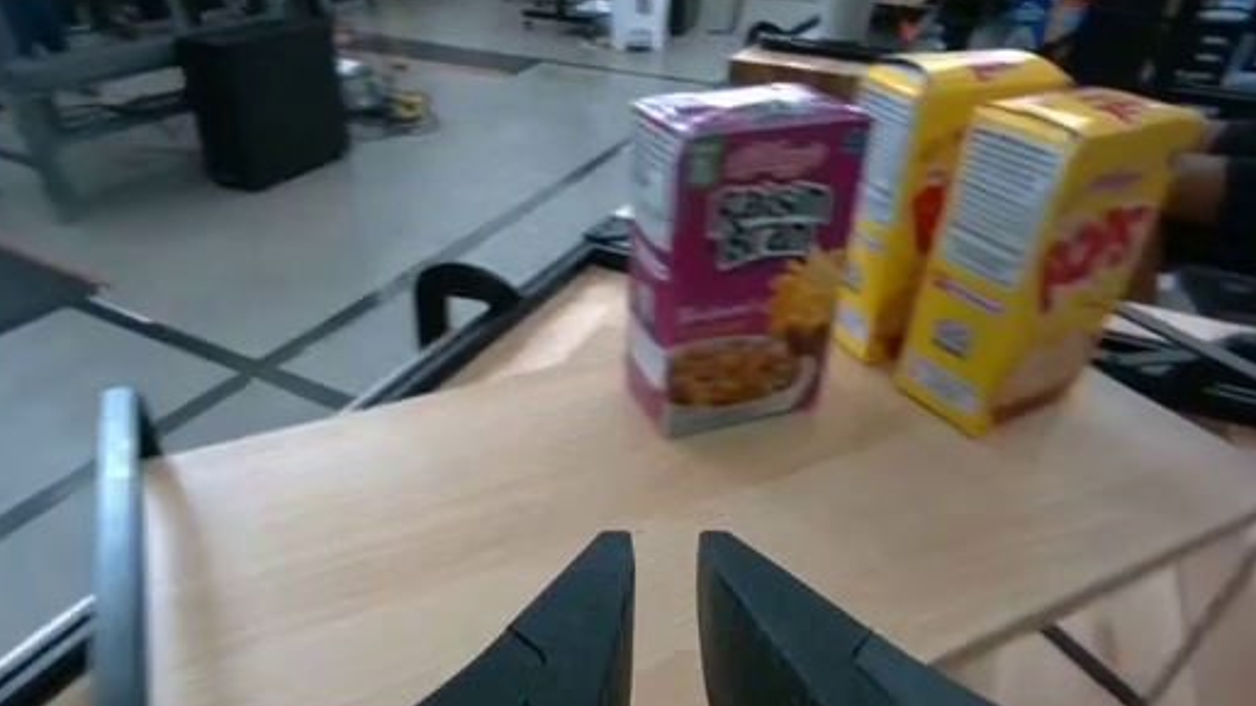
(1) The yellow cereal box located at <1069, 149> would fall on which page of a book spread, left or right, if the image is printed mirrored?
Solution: Left.
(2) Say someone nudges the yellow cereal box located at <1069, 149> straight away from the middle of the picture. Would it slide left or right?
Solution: Right.
